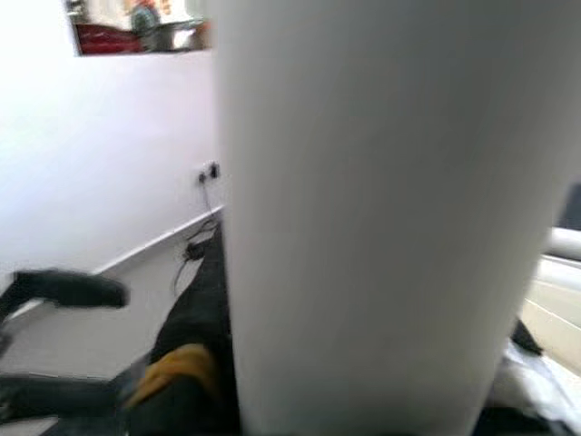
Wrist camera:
Estimate how far from the lens the surface at column 284, row 320 is.
a. 6.3 cm b. 1.2 cm c. 3.6 cm d. 2.1 cm
a.
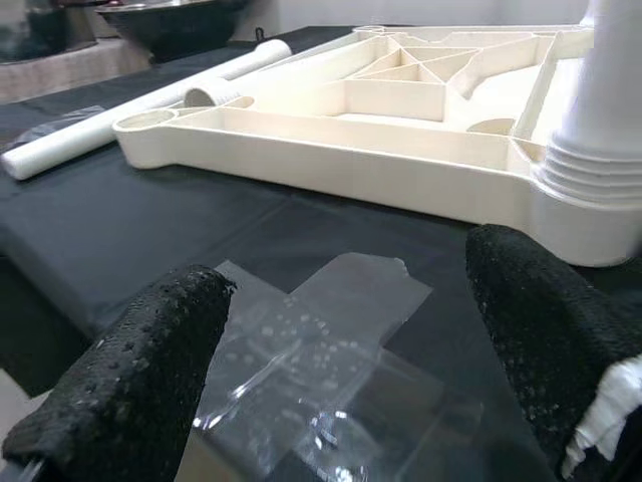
Estimate how far from the lens the surface at column 259, row 252 is.
a. 2.8 cm b. 11.7 cm c. 5.7 cm d. 23.9 cm
d.
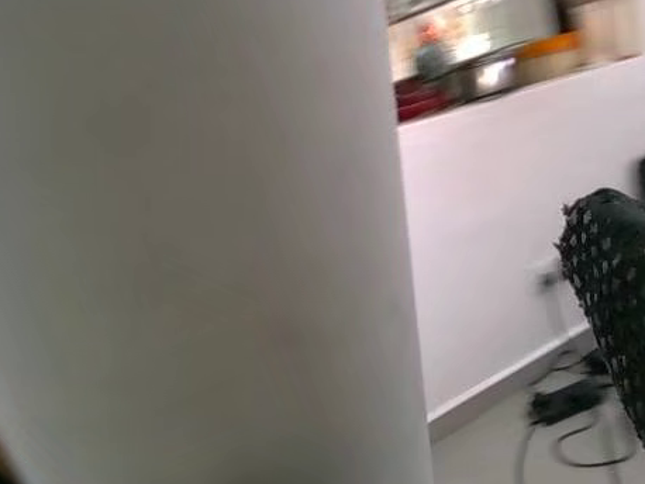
Estimate how far from the lens the surface at column 327, row 102 is.
a. 3.2 cm b. 5.5 cm c. 9.5 cm
b.
